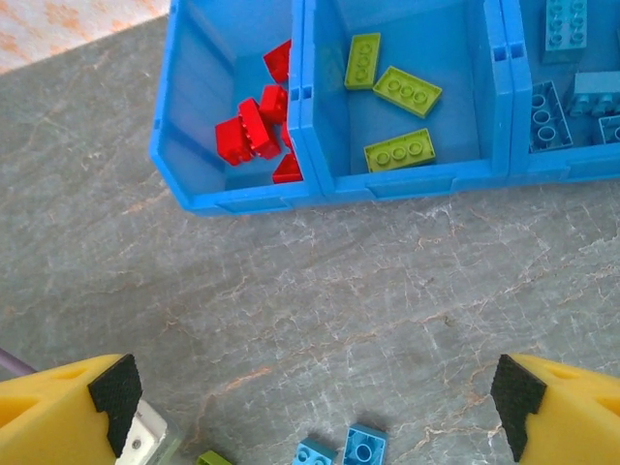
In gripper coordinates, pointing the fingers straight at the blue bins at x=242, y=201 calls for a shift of 7.0 centimeters to the left and 6.5 centimeters down.
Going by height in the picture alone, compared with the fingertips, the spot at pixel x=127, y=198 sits higher.
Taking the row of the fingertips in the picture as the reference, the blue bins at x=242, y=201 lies above it.
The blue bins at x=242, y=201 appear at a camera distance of 37.0 centimeters.
